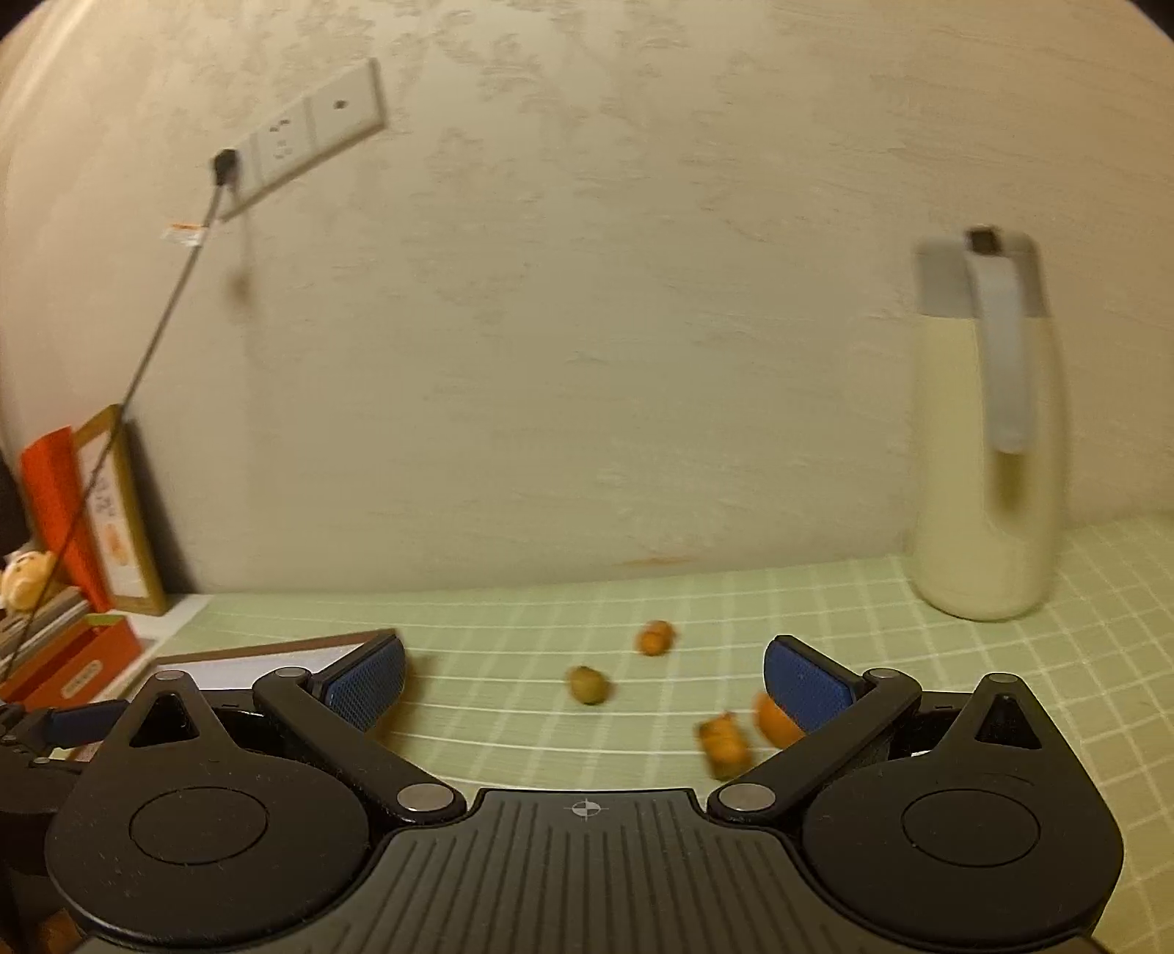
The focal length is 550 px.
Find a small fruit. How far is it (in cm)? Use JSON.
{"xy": [588, 684], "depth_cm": 35.2}
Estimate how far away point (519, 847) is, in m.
0.049
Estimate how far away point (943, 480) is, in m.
0.312
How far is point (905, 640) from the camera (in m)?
0.332
